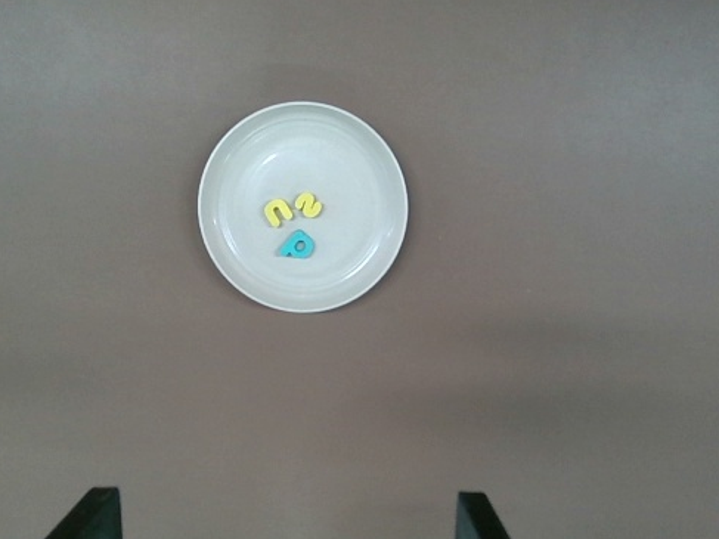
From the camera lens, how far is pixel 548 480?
63.5 cm

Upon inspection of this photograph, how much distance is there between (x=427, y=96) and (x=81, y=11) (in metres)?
0.330

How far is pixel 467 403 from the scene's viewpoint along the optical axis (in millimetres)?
613

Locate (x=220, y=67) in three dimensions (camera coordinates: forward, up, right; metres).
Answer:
(0.538, 0.189, -0.131)

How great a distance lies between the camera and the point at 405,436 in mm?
616

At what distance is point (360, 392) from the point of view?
0.604m

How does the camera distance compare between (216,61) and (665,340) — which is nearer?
(216,61)

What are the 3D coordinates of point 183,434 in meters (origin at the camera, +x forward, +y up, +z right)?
(0.602, -0.179, -0.190)

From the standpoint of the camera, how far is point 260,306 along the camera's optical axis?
582 millimetres

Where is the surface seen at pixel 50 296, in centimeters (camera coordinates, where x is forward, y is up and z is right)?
(56.6, -2.7, -31.6)

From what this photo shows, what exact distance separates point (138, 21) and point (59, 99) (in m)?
0.105

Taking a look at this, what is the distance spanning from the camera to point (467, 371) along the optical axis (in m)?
0.606

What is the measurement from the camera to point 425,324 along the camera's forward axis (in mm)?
595

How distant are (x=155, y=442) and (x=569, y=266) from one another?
47.5 centimetres

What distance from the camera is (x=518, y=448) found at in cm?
62.6

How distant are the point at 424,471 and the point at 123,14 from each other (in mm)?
552

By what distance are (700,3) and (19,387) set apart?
77.5 cm

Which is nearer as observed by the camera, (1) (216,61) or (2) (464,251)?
(1) (216,61)

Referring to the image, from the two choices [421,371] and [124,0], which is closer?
[124,0]

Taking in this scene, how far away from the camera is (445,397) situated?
2.003 feet

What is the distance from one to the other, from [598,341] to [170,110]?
49.3 centimetres
